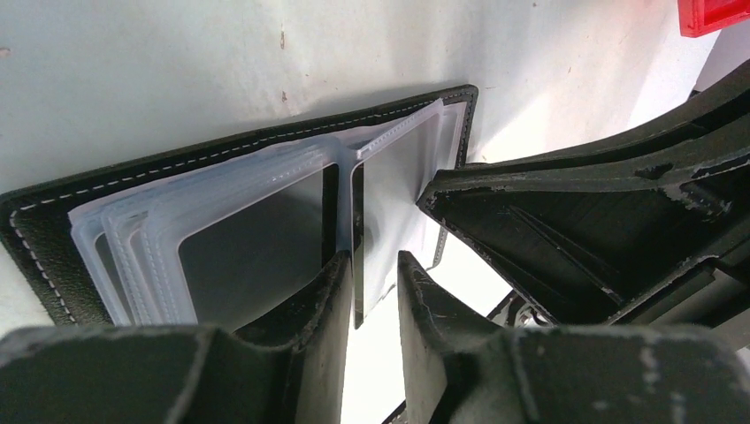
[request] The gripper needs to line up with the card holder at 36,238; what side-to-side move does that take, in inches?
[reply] left by 2.8 inches
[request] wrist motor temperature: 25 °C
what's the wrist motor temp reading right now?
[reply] The wrist motor temperature reads 25 °C.
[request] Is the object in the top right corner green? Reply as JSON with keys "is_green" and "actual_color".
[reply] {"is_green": false, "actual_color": "red"}
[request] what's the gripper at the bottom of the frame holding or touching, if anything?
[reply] Apparently the edge of a clear plastic sleeve
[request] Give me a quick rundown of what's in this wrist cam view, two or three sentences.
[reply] An open dark wallet-like item with white stitching and clear plastic sleeves lies on a pale, marked surface. Black gripper fingers show at the bottom edge, and another black mechanical part reaches in from the right. Part of a red object is visible in the top right corner.
